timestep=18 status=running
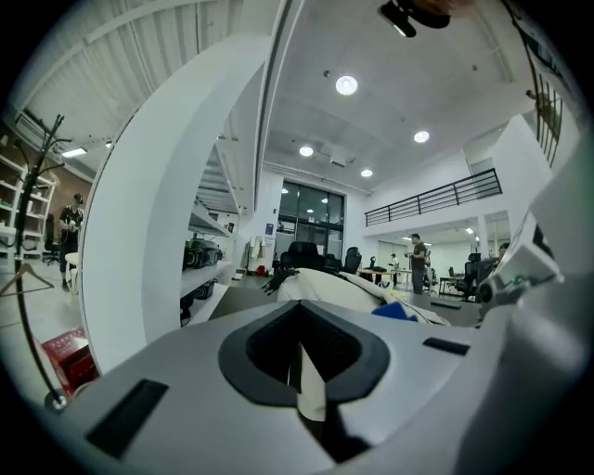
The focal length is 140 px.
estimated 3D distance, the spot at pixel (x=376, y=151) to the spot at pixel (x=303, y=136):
3.21 meters
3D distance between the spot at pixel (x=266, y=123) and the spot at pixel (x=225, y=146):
0.73 meters
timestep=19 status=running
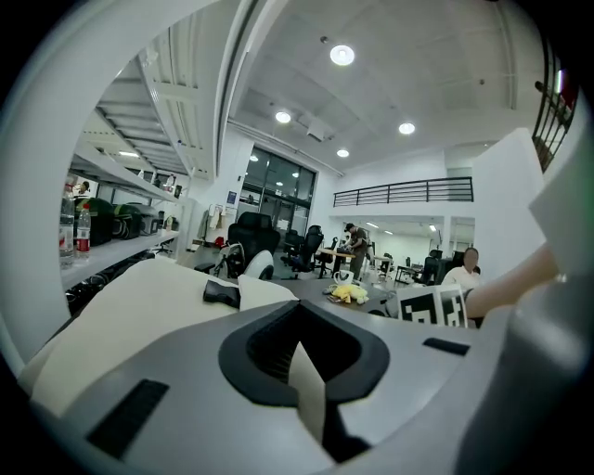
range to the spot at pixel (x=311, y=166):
6.50 meters
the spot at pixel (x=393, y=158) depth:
4.92 meters
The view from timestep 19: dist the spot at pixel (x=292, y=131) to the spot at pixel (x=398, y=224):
6.09 meters
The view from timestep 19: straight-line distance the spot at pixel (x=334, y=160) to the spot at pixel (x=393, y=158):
2.93 meters
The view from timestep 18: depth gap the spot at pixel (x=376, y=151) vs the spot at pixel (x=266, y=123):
3.49 meters
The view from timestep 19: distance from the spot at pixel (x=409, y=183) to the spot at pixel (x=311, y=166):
4.40 meters
